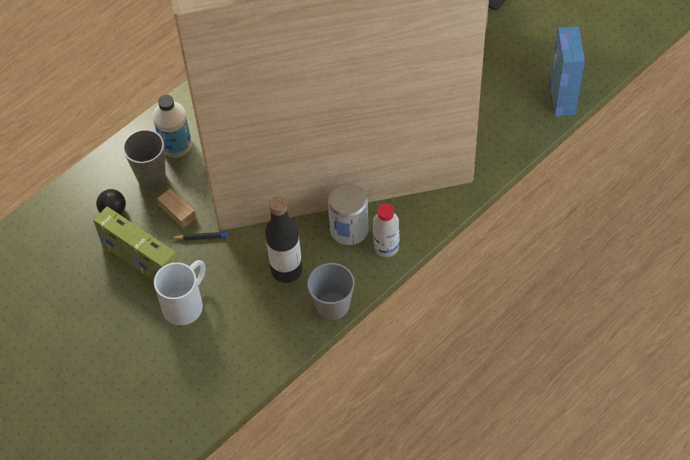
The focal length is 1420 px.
Question: What's the depth to the mug at (x=180, y=292)?
[1] 8.8 ft [2] 4.2 ft
Answer: [1] 8.8 ft

Question: pixel (x=483, y=77) further from lens than pixel (x=283, y=226)
[1] No [2] Yes
Answer: [2] Yes

Question: Find the depth of the cup at (x=146, y=158).
[1] 9.2 ft [2] 14.9 ft
Answer: [1] 9.2 ft

Question: Distance of the marker at (x=201, y=236) from the lens?
[1] 41.2 ft [2] 8.9 ft [3] 88.4 ft [4] 19.2 ft
Answer: [2] 8.9 ft

Question: Pixel (x=286, y=69) vs pixel (x=670, y=176): is the first one farther from the camera?
[1] Yes [2] No
Answer: [2] No

